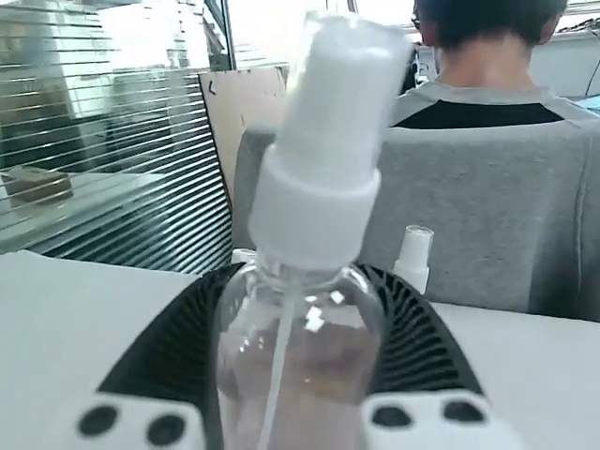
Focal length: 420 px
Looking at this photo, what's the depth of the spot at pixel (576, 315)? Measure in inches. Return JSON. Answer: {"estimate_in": 19.9}
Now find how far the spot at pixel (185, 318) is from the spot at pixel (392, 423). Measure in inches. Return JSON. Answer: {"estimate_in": 2.2}
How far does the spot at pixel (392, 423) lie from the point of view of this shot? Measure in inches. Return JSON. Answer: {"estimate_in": 2.9}
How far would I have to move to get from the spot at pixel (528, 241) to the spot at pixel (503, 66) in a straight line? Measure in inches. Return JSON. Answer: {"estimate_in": 9.2}
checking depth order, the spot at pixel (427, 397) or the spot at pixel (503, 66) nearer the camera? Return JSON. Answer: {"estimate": "spot at pixel (427, 397)"}
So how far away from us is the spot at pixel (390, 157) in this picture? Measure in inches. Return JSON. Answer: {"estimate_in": 19.6}
